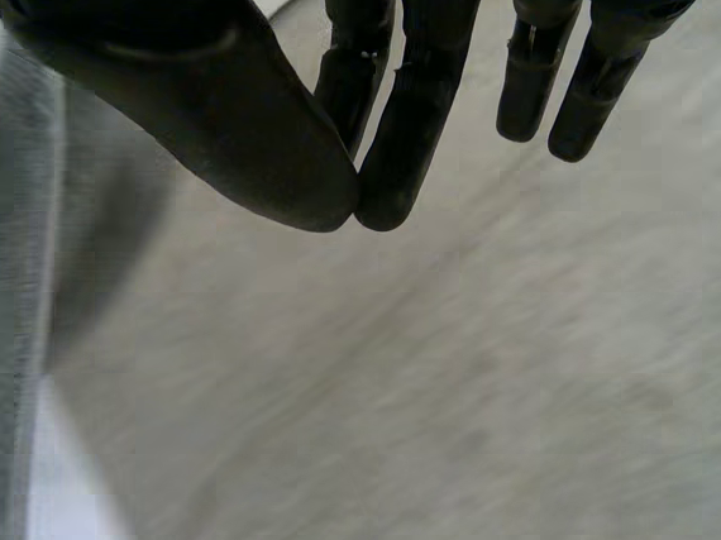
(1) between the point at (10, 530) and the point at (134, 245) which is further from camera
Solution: point at (134, 245)
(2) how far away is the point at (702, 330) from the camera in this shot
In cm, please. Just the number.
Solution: 53.7
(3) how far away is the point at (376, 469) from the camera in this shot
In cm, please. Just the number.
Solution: 57.3
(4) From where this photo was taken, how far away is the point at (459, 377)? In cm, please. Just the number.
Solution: 58.9
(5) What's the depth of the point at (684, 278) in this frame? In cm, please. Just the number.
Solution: 56.5
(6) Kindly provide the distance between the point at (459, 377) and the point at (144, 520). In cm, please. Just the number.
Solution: 42.9
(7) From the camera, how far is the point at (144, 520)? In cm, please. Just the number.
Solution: 62.2
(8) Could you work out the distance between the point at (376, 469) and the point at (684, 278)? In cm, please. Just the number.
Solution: 42.1
